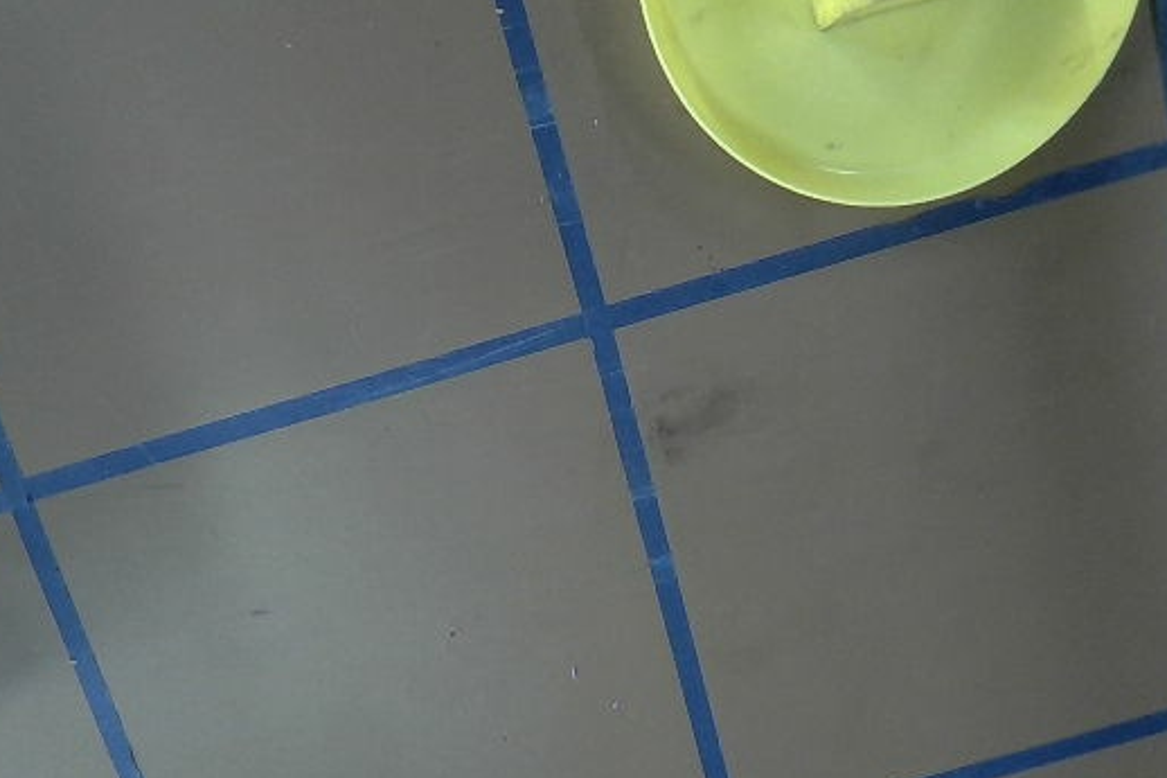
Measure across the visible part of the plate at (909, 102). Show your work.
Real span ≈ 16.3 cm
Edges: (661, 63), (1109, 63)
Span in the image = 1109 - 661 = 448 px
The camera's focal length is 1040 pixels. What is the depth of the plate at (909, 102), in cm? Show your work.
Distance from the camera = focal length · real span / span in the image = 1040 · 16.3 / 448 = 37.8 cm
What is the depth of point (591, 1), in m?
0.39
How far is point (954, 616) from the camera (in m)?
0.44
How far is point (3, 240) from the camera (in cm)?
39.9
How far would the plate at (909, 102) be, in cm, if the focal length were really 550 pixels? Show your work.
Distance from the camera = focal length · real span / span in the image = 550 · 16.3 / 448 = 20.0 cm
